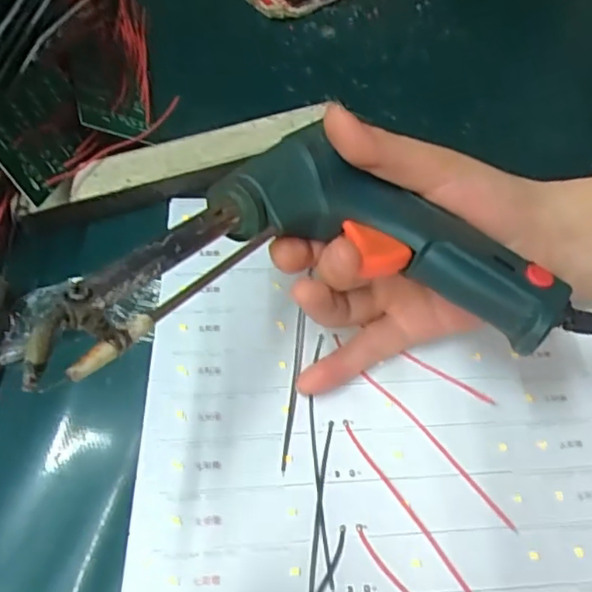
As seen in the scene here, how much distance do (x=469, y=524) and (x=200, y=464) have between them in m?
0.117

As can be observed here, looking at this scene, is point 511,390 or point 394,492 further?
point 511,390

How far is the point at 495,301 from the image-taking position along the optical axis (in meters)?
0.253

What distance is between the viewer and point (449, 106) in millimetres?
399

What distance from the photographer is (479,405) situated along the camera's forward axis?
0.283m

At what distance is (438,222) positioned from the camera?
26.8 cm

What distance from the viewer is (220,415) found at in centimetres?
27.8

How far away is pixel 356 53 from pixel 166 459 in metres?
0.308

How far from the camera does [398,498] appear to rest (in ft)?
0.841

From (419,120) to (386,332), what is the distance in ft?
0.562

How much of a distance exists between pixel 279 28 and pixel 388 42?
0.081 meters

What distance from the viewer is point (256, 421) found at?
27.6 cm

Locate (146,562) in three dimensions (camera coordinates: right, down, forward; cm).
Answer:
(-6.0, 10.6, 24.0)

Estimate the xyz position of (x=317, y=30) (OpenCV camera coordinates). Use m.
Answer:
(0.016, -0.196, 0.445)

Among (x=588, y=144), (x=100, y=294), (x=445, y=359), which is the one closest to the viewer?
(x=100, y=294)

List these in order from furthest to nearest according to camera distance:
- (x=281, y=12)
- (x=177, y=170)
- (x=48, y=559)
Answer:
(x=281, y=12) > (x=177, y=170) > (x=48, y=559)

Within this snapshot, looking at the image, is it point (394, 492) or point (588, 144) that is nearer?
point (394, 492)

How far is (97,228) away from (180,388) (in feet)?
0.375

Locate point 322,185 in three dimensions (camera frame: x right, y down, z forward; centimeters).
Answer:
(1.1, -4.6, 25.4)

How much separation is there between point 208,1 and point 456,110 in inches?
8.20

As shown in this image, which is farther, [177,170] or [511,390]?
[177,170]

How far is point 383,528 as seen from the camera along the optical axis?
0.819 ft

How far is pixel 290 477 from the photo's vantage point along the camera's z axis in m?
0.261
